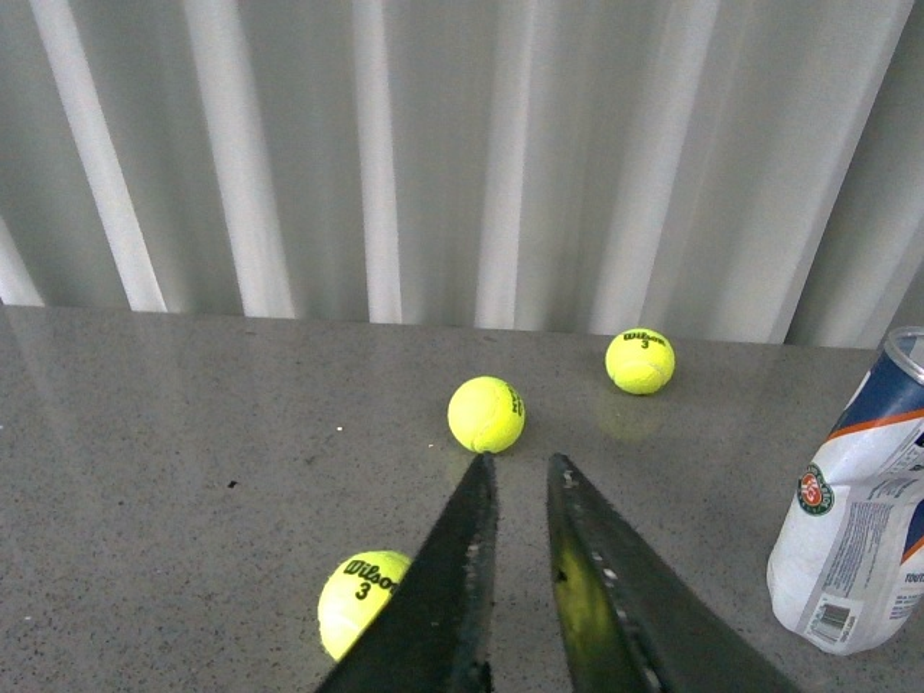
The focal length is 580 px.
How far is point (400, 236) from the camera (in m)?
0.65
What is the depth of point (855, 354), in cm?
71.4
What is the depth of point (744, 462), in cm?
52.5
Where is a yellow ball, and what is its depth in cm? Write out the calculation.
Location: (485, 415)
Endpoints: (459, 388), (513, 442)
Size in the image = √((513 - 459)² + (442 - 388)²) = 76 px
True size ≈ 6.5 cm
Depth = focal length · true size / size in the image = 580 · 6.5 / 76 = 49.6 cm
